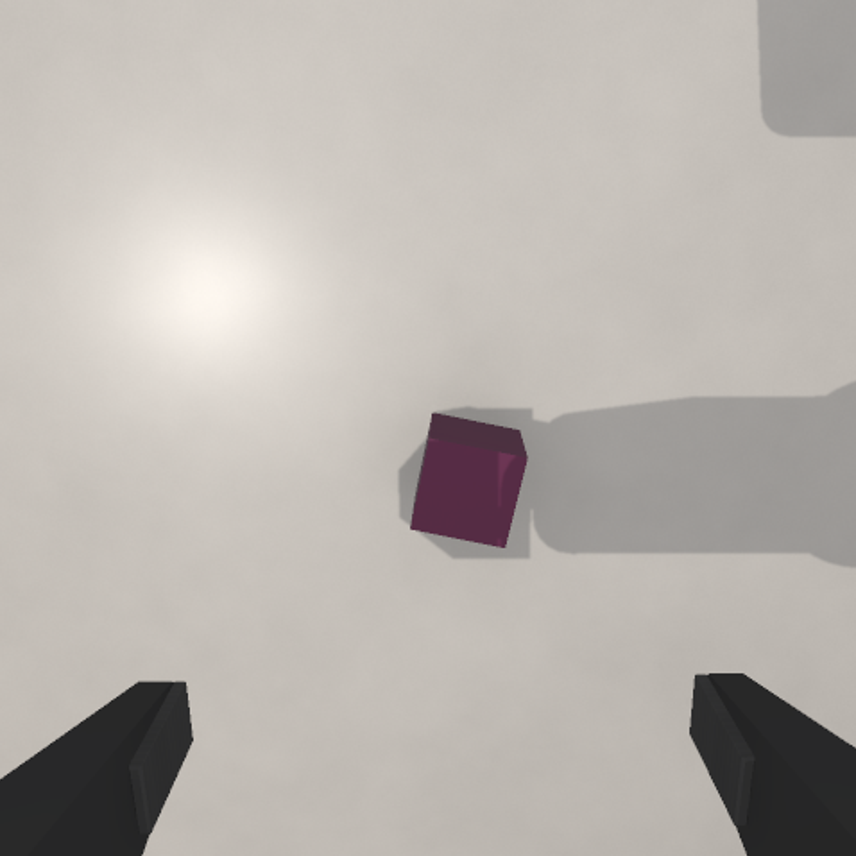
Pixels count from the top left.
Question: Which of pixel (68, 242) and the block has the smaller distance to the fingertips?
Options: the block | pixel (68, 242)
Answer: the block

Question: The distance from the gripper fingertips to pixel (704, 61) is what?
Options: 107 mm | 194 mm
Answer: 194 mm

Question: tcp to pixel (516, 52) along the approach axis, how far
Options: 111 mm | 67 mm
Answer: 111 mm

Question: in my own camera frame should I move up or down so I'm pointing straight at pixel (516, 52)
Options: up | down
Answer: up

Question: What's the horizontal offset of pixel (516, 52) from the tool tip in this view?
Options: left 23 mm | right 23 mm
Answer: right 23 mm

